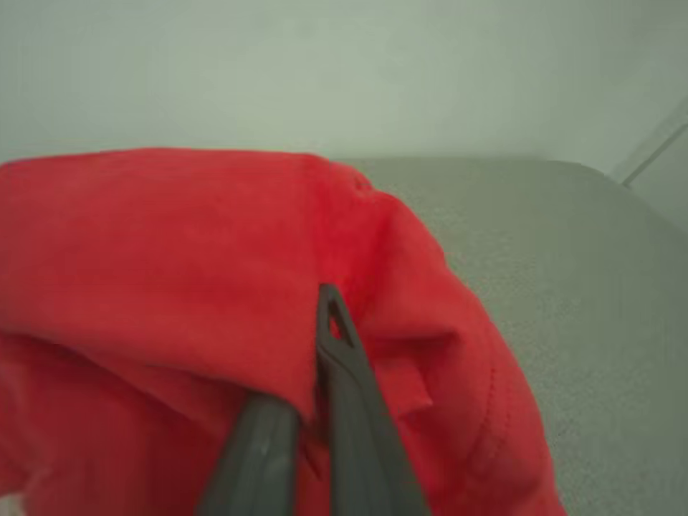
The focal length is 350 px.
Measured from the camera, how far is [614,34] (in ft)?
1.45

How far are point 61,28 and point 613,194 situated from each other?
71.7 cm

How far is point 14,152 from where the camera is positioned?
0.29 metres

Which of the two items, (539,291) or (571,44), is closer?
(539,291)

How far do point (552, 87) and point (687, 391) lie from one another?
1.254ft

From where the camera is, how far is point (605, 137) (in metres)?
0.60

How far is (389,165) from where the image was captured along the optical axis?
41.5 centimetres

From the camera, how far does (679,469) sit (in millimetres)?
229

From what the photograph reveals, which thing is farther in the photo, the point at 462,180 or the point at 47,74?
the point at 462,180

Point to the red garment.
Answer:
(157, 251)

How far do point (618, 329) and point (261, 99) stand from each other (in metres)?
0.40

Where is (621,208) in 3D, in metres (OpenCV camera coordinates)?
(0.420, -0.075, 0.544)

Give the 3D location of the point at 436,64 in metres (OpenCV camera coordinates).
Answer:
(0.099, -0.205, 0.392)

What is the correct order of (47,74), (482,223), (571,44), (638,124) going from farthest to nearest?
(638,124), (571,44), (482,223), (47,74)

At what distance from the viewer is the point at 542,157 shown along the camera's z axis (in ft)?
1.88

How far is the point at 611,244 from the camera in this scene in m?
0.45

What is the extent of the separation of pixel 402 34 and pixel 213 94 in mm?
190

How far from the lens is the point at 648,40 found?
0.47m
